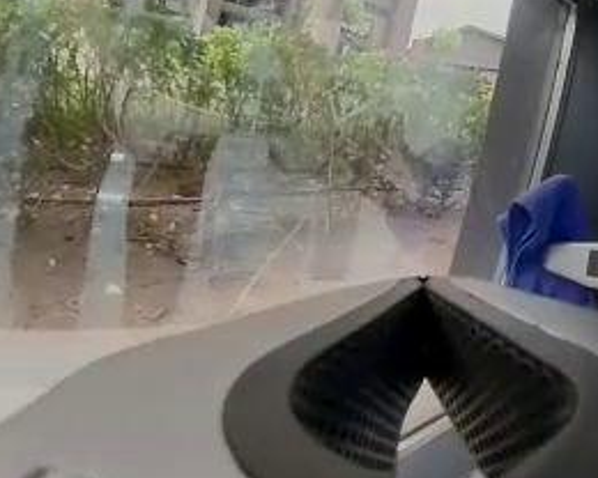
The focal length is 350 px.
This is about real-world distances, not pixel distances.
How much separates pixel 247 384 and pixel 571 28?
0.411 metres

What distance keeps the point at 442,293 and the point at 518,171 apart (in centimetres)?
33.1

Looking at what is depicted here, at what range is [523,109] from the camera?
31.8 centimetres

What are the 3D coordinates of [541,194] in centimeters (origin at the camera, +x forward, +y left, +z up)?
(23.2, -18.9, 2.5)

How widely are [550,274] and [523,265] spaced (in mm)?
25

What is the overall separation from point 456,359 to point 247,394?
0.199ft

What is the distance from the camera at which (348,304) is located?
0.101m

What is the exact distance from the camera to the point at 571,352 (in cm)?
6.0

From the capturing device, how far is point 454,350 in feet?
0.320

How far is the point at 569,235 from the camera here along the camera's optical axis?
0.757 feet

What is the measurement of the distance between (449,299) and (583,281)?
0.636 feet

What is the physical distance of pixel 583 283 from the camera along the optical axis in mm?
207

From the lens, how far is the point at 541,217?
23.2 cm

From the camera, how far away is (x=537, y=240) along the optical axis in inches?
9.51

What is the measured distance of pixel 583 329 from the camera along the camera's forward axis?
0.215 feet

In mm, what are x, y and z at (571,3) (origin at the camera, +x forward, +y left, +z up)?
(223, -271, 231)

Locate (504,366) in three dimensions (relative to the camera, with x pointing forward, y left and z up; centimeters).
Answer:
(7.4, -4.5, -3.3)
